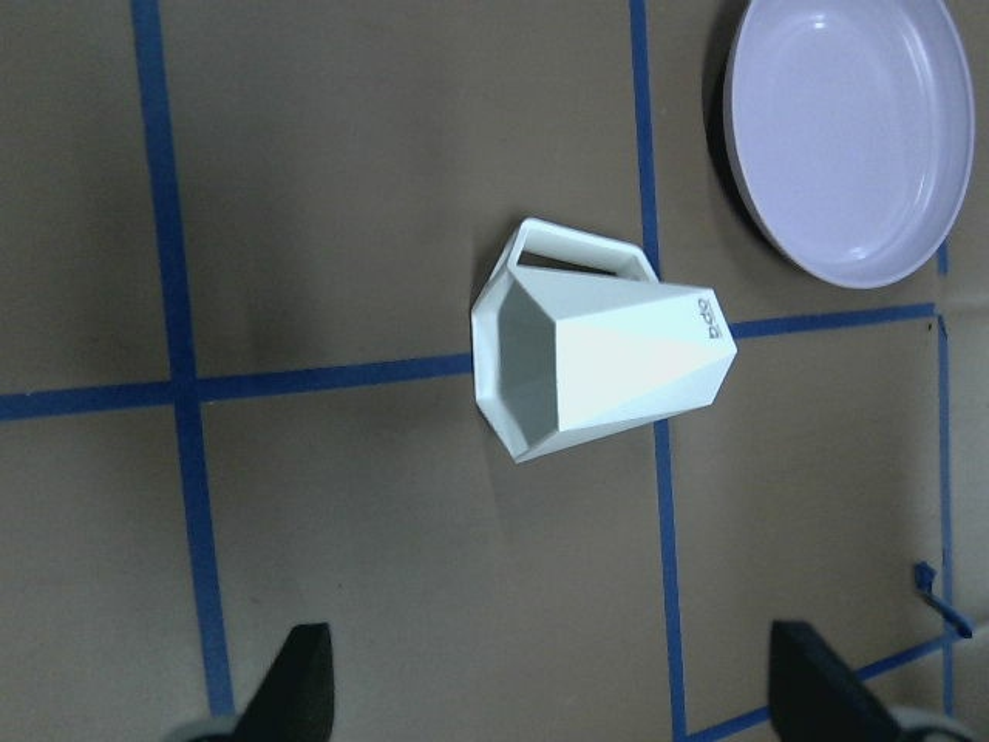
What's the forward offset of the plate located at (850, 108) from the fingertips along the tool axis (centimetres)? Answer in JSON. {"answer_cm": 30.9}
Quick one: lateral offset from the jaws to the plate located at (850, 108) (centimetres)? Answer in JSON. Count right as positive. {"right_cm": 20.4}
